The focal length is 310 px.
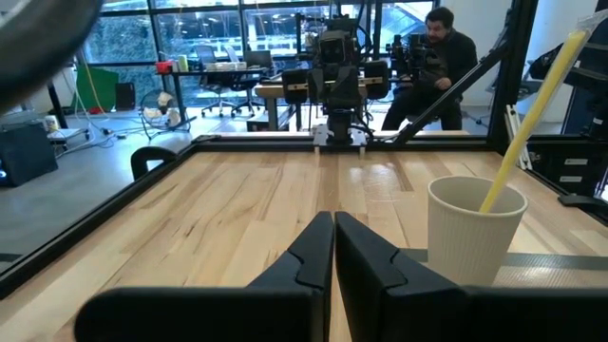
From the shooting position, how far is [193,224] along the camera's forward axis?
0.474 metres

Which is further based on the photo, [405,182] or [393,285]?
[405,182]

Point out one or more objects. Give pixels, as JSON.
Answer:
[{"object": "person", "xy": [446, 57]}]

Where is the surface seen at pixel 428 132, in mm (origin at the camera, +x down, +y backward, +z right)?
(-114, -840, 335)

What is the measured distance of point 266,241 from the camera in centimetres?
42.5

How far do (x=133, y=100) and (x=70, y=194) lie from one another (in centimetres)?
193.2

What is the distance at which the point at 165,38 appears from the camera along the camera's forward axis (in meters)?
3.978

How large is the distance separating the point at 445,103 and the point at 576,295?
0.746 meters

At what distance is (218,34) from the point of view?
3981 mm

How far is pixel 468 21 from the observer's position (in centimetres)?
375.4

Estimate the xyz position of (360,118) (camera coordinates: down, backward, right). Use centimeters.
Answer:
(-13.6, -74.8, 13.2)

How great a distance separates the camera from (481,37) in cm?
380.3

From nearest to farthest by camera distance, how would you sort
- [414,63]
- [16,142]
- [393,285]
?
[393,285]
[414,63]
[16,142]

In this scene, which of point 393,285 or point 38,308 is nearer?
point 393,285

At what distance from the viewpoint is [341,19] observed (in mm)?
586

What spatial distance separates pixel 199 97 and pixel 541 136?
167.81 inches

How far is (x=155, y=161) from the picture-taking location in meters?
0.716

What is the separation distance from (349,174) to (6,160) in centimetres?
363.9
